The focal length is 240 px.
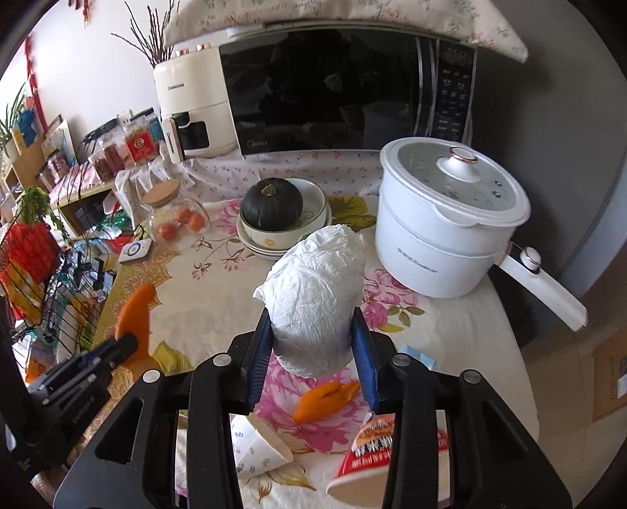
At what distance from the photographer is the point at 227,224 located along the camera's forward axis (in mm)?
505

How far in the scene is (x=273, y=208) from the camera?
0.38 meters

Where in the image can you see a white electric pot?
(446, 235)

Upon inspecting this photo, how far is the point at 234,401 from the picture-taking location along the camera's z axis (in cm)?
6.3

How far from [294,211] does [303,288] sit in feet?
0.99

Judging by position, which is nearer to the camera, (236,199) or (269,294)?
(269,294)

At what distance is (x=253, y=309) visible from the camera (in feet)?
1.21

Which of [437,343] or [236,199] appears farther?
[236,199]

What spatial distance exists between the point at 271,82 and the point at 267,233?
26.8 cm

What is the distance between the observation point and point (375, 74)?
1.025ft

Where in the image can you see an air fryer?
[192,106]

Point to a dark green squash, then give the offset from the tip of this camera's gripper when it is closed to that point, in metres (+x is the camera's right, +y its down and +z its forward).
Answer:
(272,208), offset (-0.066, -0.112, 0.246)

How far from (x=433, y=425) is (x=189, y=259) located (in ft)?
1.61

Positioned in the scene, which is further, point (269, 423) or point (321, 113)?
point (321, 113)

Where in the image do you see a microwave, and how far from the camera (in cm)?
(337, 90), 34.7 cm

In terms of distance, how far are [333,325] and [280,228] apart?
302mm

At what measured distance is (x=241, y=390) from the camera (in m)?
0.07

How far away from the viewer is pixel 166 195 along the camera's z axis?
0.39m

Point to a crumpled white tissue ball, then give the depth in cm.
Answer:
(315, 298), 10.3 cm

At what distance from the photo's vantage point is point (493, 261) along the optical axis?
10.85 inches

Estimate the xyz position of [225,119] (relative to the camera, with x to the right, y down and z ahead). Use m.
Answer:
(-0.214, -0.329, 0.490)

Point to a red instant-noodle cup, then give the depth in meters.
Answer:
[376, 454], 0.154 meters

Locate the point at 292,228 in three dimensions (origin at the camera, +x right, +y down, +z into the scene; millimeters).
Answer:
(-35, -44, 395)
